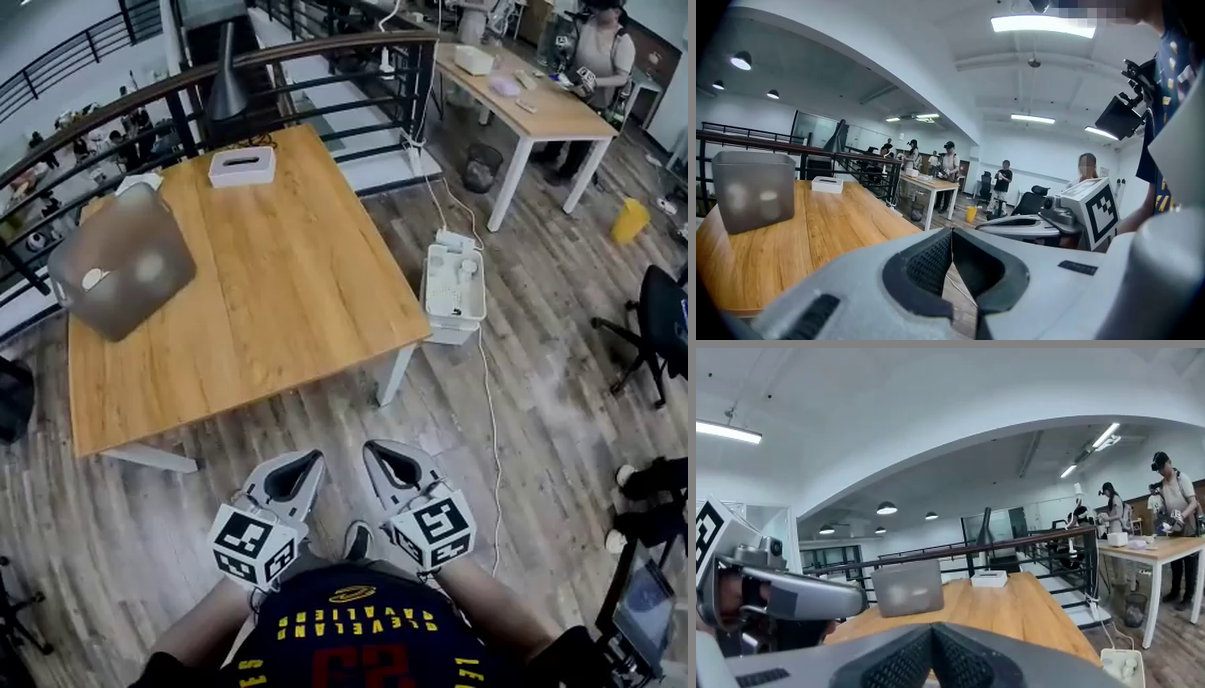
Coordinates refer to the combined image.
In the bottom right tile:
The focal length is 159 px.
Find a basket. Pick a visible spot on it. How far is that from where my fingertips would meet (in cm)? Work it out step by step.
Where the fingertips would meet: at (922, 618), depth ≈ 10.7 cm
Basket: at (907, 587), depth ≈ 74.7 cm
Ahead = object depth − fingertip depth = 74.7 − 10.7 = 64.0 cm
Right of the fingertips ≈ -11.2 cm
Down from the fingertips ≈ 16.4 cm
Distance = √(ahead² + right² + down²) = √(64.0² + (-11.2)² + 16.4²) = 67.0 cm
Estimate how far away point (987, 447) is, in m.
4.055
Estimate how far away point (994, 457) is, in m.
4.682
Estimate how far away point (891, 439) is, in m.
1.908
